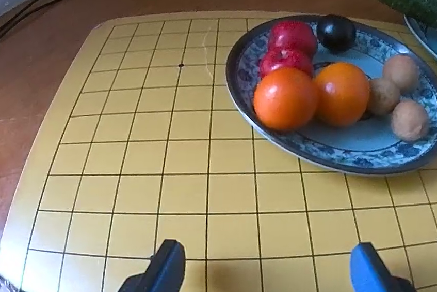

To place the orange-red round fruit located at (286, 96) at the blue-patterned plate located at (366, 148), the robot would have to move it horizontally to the right in the image.
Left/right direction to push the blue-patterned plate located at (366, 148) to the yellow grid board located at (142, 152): left.
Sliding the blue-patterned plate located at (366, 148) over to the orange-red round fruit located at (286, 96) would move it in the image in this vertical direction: up.
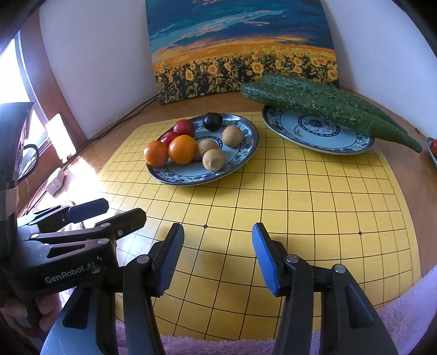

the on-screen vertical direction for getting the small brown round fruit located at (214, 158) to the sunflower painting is up
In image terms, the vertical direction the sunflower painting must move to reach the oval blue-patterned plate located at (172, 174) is down.
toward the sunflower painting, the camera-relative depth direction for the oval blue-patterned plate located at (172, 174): farther
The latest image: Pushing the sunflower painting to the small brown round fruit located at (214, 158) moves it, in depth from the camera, closer
